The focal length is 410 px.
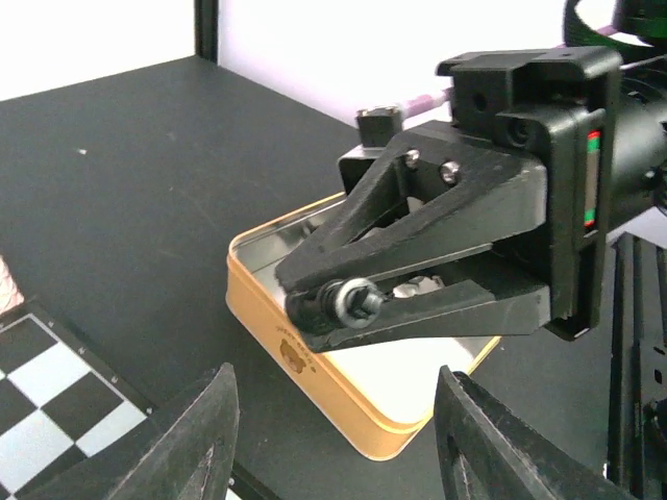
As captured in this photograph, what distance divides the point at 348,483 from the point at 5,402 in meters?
0.204

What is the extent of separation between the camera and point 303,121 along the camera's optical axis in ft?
1.942

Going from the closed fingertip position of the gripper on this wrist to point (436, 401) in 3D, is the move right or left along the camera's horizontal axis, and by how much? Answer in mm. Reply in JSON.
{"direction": "right", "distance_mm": 23}

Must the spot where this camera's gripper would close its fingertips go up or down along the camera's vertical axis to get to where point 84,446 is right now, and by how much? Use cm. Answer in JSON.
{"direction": "down", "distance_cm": 7.3}

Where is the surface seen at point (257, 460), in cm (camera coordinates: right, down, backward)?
(-4.7, 12.8, -24.8)

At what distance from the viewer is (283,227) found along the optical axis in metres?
0.342

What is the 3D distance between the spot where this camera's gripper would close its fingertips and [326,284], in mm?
28

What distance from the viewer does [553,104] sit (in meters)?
0.112

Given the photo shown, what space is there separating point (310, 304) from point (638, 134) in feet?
0.394

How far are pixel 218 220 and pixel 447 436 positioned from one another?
0.349 metres

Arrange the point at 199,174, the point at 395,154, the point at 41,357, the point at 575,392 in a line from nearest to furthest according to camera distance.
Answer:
the point at 395,154, the point at 41,357, the point at 575,392, the point at 199,174

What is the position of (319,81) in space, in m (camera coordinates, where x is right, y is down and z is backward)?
(-0.025, -0.274, -0.651)

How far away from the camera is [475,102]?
13.2cm

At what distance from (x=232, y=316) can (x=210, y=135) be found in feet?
0.931

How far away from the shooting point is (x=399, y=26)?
21.51 inches

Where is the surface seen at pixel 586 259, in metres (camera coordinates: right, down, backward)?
(0.083, 0.002, -0.134)

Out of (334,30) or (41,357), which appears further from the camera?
(334,30)

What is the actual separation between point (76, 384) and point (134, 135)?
32.9cm

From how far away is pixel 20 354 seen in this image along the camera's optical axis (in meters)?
0.249

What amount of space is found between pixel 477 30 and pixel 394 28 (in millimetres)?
112

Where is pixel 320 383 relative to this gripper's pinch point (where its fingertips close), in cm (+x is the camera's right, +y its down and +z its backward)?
(-1.0, 5.3, -17.1)

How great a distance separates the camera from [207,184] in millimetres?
437

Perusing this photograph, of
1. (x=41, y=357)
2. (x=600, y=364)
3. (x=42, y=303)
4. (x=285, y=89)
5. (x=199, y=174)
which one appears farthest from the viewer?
(x=285, y=89)

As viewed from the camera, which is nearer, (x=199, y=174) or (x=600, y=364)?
(x=600, y=364)

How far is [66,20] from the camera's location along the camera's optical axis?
1.698 feet

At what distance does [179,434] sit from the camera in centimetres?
6.3

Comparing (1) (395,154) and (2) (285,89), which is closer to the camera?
(1) (395,154)
